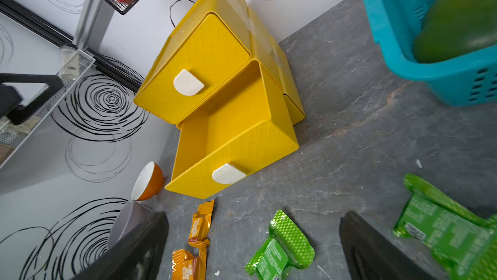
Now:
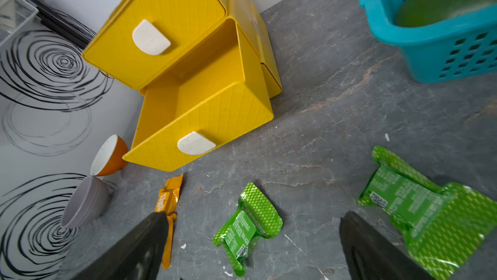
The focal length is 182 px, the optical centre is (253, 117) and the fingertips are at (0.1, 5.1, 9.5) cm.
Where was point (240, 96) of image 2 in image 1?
[267, 132]
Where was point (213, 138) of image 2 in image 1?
[243, 168]
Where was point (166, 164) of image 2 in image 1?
[200, 192]
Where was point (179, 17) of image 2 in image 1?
[211, 64]
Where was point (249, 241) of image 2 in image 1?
[281, 271]
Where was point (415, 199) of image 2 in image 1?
[457, 233]
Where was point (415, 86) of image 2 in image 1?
[445, 110]
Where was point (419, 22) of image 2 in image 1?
[436, 54]
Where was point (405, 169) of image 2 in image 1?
[442, 199]
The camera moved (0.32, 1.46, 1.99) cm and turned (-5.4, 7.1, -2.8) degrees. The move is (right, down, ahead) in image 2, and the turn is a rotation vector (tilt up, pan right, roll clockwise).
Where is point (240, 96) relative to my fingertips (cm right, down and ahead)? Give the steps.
Same point in image 1: (267, 132)
Lens distortion: small, but non-square pixels can throw off triangulation
Estimated depth ≈ 16.9 cm
Right of the camera ≈ -1.1 cm
Down from the camera ≈ -1.8 cm
Offset = (right, down, depth) - fingertips = (-1.1, -1.8, 16.9) - (0.1, 5.1, 9.5) = (-1.2, -6.9, 7.4) cm
Would closing now pinch that exact spot? no
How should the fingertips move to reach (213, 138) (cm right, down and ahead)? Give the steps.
Same point in image 1: (243, 168)
Lens distortion: small, but non-square pixels can throw off triangulation
Estimated depth ≈ 21.6 cm
Right of the camera ≈ -4.7 cm
Down from the camera ≈ 2.3 cm
Offset = (right, down, depth) - fingertips = (-4.7, 2.3, 21.6) - (0.1, 5.1, 9.5) = (-4.8, -2.8, 12.1) cm
Would closing now pinch that exact spot? no
